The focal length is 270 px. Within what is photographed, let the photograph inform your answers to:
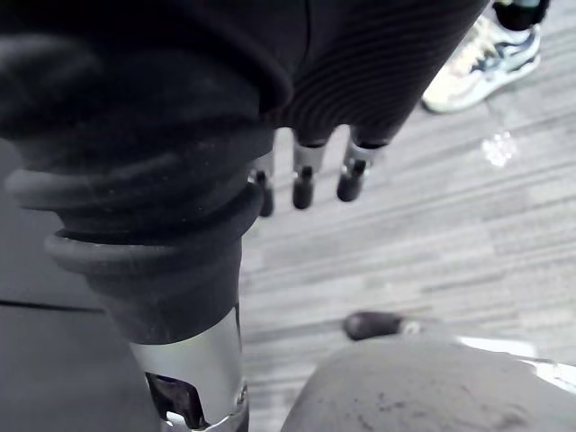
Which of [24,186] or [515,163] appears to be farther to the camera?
[515,163]

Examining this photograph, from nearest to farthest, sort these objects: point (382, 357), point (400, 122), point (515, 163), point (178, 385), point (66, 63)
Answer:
point (66, 63) → point (178, 385) → point (400, 122) → point (382, 357) → point (515, 163)

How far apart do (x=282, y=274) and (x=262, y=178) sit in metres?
0.507

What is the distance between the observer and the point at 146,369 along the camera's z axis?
75 millimetres

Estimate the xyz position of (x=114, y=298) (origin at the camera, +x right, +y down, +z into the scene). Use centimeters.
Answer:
(-3.8, 1.7, 6.2)

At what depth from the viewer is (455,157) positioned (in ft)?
1.797

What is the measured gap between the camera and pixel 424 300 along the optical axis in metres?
0.507

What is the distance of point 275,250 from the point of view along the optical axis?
638 millimetres

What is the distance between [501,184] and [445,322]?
0.911 ft

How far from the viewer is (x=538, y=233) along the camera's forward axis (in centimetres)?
46.8

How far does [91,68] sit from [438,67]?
0.084 m

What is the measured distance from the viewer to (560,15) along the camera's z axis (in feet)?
1.782

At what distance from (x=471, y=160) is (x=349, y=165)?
1.737 ft

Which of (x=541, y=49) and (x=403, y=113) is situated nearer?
(x=403, y=113)

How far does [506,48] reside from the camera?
1.589 feet

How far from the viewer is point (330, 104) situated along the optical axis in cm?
8.0

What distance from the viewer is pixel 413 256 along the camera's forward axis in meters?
0.532

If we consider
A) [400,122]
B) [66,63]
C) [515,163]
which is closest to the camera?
[66,63]

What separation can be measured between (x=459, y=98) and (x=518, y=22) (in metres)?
0.142

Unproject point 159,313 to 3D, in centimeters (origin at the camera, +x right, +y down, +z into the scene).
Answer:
(-2.9, 2.1, 6.6)

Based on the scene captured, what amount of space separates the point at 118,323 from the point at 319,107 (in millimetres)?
82

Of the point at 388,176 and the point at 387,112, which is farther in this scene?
the point at 388,176

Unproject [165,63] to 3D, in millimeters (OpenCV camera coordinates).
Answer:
(-17, -23, 39)
